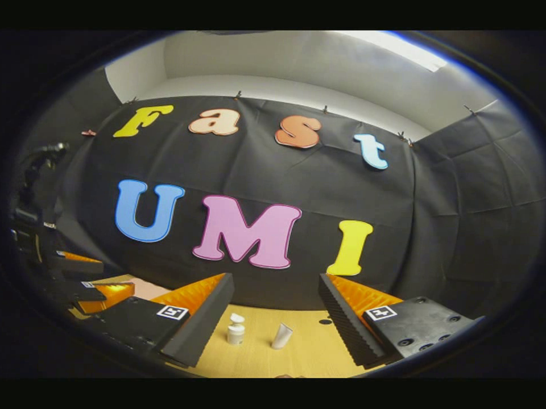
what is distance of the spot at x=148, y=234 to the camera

about 0.562 meters

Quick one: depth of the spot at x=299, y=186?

about 0.655 meters

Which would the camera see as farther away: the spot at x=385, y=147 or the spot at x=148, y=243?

the spot at x=385, y=147

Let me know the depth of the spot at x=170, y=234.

about 0.580 meters

